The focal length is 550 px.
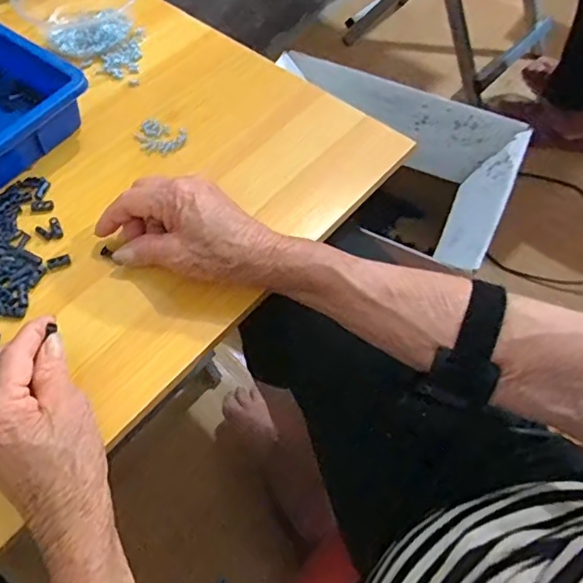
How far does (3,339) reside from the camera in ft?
1.255

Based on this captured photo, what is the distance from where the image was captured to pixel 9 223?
425mm

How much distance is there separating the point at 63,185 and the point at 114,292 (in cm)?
11.9

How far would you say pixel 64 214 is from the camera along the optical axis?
0.435 m

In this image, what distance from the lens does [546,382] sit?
35.7 centimetres

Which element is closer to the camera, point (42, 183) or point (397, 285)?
point (397, 285)

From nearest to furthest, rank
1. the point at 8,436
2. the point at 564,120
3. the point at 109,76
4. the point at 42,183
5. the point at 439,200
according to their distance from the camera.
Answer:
the point at 8,436, the point at 42,183, the point at 109,76, the point at 439,200, the point at 564,120

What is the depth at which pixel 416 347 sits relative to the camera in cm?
37.6

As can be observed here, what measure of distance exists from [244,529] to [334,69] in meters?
0.696

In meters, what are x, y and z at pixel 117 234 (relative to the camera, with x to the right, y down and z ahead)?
(-0.141, -0.046, 0.424)

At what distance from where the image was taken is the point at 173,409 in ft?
2.857

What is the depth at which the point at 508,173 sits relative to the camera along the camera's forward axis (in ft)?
2.556

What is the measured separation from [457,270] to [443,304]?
364 millimetres

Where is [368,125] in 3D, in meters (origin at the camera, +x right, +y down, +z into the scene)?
(0.068, -0.155, 0.505)

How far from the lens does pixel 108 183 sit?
0.457 meters

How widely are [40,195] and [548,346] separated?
386mm

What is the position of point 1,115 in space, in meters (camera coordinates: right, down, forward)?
(-0.281, -0.169, 0.475)

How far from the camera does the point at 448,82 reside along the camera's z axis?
125.0cm

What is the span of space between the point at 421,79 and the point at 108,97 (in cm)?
95.6

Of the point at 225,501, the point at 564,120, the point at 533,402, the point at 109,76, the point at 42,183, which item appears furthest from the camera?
the point at 564,120

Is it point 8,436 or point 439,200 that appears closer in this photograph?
point 8,436

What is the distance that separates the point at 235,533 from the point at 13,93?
2.084ft

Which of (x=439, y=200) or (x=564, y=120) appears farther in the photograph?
(x=564, y=120)
